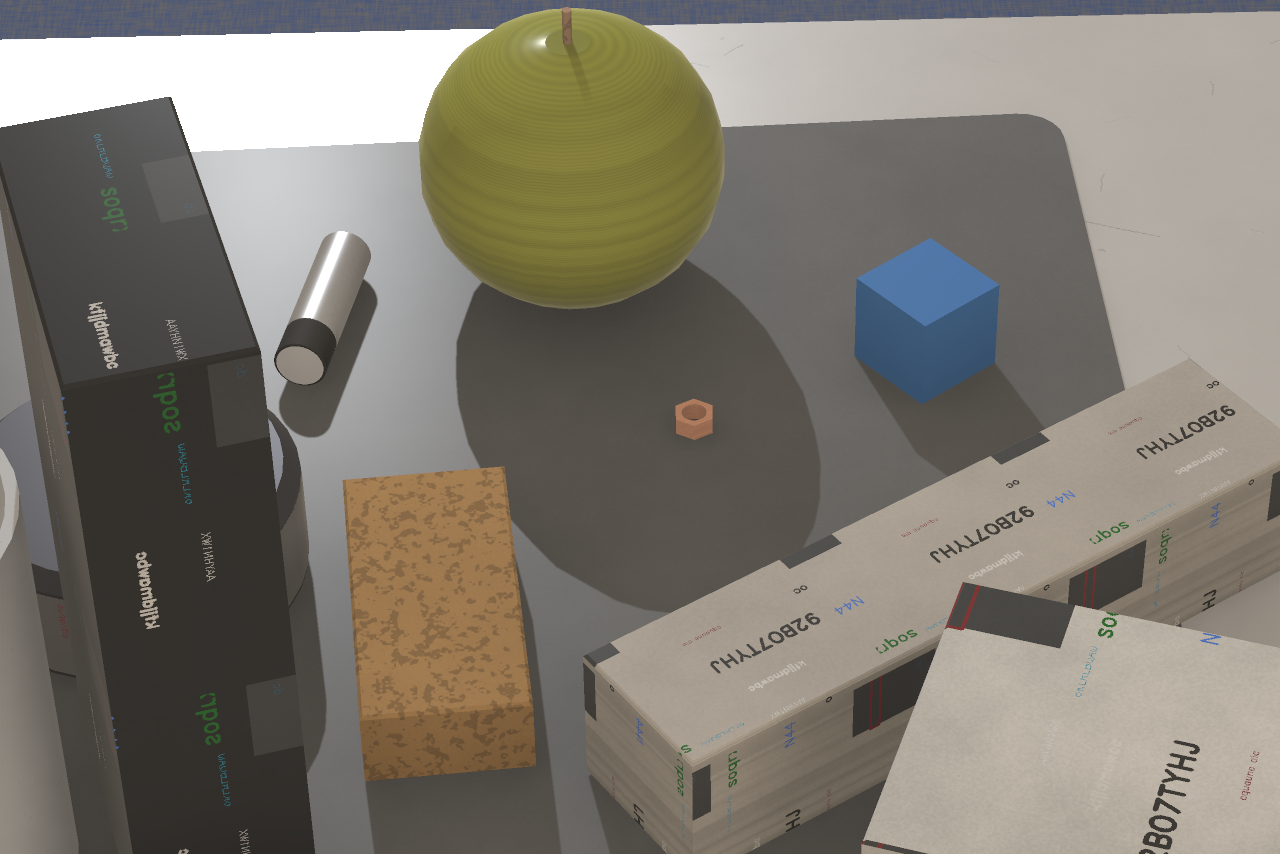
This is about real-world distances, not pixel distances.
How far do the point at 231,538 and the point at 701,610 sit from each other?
149 mm

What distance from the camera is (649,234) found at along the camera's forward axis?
0.971 metres

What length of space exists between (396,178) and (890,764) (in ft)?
0.891

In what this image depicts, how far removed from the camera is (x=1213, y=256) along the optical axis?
3.363ft

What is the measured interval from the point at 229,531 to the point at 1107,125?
0.404m

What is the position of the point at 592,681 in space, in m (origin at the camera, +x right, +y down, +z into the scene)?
(-0.011, 0.059, 0.853)

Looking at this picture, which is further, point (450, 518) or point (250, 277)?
point (250, 277)

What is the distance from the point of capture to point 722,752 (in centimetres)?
82.8

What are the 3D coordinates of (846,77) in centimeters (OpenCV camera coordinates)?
(6.1, -10.3, 109.3)

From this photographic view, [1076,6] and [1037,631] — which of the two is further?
[1076,6]

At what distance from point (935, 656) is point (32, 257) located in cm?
21.7

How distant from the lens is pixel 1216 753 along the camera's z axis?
2.594ft

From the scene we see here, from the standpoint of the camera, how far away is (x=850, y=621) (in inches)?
33.79

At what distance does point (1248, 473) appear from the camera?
2.937 feet

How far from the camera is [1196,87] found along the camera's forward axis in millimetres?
1086

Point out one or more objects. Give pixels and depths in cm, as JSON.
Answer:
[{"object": "box", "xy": [437, 625], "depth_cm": 88.5}, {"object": "nut", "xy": [694, 412], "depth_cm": 97.3}]

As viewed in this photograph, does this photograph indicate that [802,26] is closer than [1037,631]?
No

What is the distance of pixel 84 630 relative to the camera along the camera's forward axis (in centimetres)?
80.6
